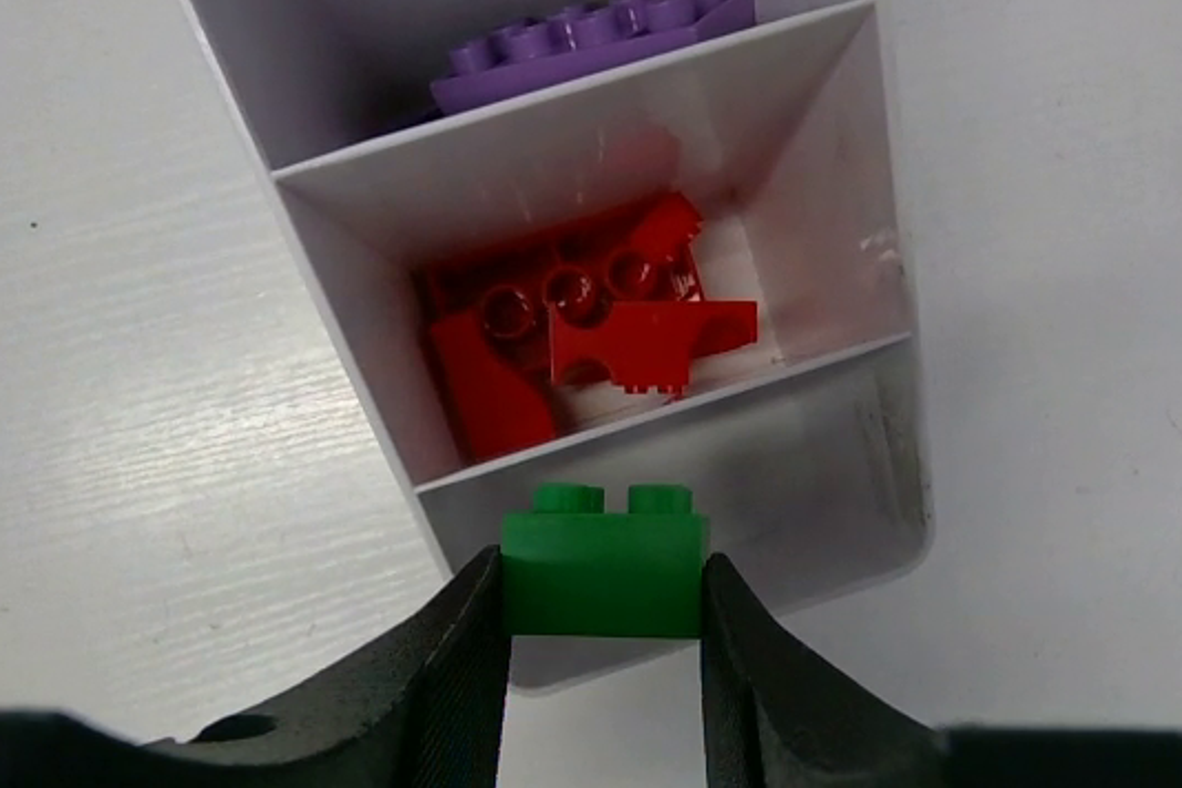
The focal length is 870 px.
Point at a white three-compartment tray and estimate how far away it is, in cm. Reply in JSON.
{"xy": [893, 379], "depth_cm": 16.4}
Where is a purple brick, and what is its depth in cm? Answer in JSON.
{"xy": [589, 47], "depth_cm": 16.6}
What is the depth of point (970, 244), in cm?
24.4
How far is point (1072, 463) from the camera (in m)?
0.250
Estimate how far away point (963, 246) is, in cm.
24.4
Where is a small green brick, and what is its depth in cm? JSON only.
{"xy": [603, 567], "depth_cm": 13.3}
